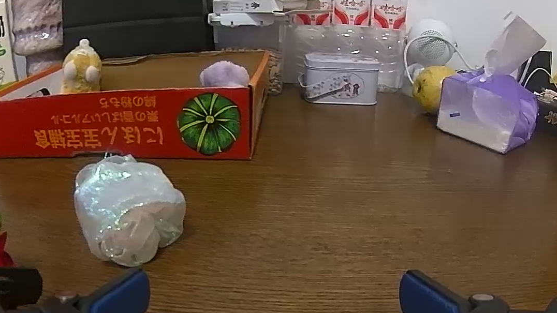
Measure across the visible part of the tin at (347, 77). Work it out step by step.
True size: about 11.3 cm
Opposite edges: (300, 76), (378, 79)
Size in the image = sqrt((378 - 300)^2 + (79 - 76)^2) = 78 px
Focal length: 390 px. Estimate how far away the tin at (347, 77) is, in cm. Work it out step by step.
Depth = focal length * true size / size in the image = 390 * 11.3 / 78 = 56.5 cm
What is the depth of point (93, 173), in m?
0.21
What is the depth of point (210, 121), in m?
0.34
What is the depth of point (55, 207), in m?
0.28
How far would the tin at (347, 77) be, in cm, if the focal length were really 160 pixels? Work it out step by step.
Depth = focal length * true size / size in the image = 160 * 11.3 / 78 = 23.2 cm
